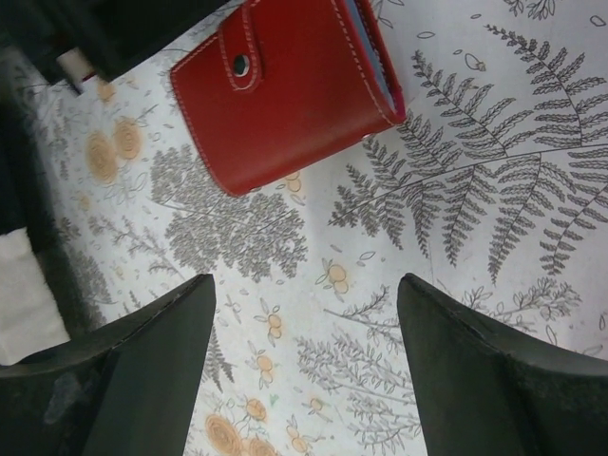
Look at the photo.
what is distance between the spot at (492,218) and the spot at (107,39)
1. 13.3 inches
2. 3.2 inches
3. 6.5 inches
3
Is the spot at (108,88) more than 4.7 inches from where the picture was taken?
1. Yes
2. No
1
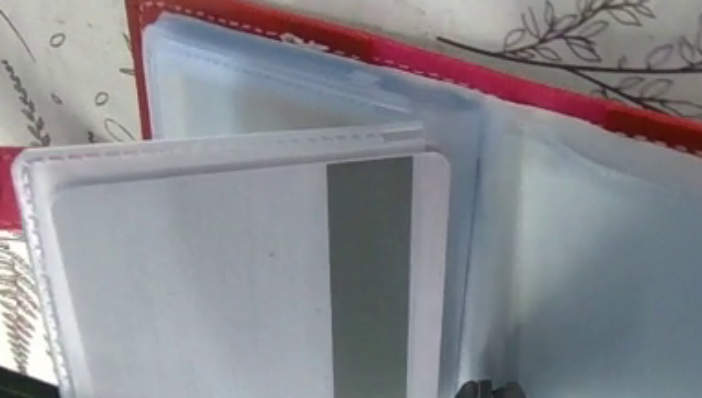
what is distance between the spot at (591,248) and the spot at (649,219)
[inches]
0.4 inches
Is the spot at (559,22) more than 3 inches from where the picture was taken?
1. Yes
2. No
1
